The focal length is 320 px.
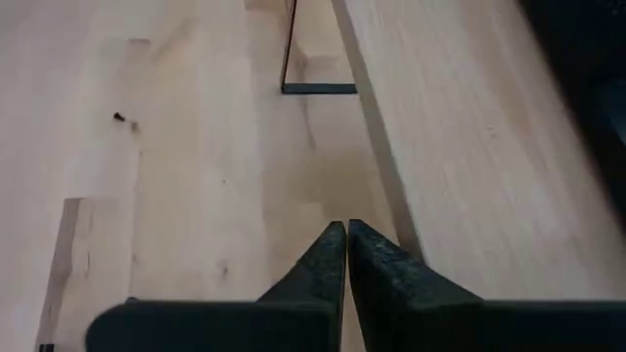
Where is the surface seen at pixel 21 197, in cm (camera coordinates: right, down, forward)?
(-19.2, 1.3, 20.4)

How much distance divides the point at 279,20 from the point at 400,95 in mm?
266

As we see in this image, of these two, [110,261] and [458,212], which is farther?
[110,261]

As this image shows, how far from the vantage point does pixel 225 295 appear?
0.201m

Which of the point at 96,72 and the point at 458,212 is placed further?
the point at 96,72

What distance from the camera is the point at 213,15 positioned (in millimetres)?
314

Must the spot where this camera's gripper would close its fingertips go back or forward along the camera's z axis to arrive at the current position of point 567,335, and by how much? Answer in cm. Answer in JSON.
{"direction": "back", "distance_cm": 7.4}

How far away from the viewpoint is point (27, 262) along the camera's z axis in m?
0.188

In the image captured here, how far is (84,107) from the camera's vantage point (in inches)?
9.53

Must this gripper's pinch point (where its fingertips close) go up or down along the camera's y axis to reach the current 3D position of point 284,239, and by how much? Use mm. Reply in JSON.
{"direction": "down", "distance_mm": 25}

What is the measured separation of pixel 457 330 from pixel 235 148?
0.230 meters

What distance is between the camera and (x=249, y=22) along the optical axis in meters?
0.319

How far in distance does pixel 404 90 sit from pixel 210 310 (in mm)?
100

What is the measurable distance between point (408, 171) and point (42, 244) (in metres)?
0.224

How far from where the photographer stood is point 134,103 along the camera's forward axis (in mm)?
252

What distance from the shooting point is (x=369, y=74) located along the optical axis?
0.365ft

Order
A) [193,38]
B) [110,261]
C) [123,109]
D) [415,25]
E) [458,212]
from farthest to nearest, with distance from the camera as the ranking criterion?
[193,38], [123,109], [110,261], [415,25], [458,212]

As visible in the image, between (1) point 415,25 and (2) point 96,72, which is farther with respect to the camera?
(2) point 96,72

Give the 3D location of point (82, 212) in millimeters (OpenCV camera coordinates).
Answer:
(-154, 23, 207)

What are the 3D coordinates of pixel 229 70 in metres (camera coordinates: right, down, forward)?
(-0.077, -0.097, 0.286)

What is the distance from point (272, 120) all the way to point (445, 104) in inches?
7.03

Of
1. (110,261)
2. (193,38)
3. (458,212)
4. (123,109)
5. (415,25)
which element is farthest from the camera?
(193,38)

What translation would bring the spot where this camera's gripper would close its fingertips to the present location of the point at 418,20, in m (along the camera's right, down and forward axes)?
(0.031, -0.082, 0.017)

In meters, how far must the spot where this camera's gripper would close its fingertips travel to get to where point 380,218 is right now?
0.145

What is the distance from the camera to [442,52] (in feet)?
0.401

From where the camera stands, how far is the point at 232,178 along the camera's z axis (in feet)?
0.783

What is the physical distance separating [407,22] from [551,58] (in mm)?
65
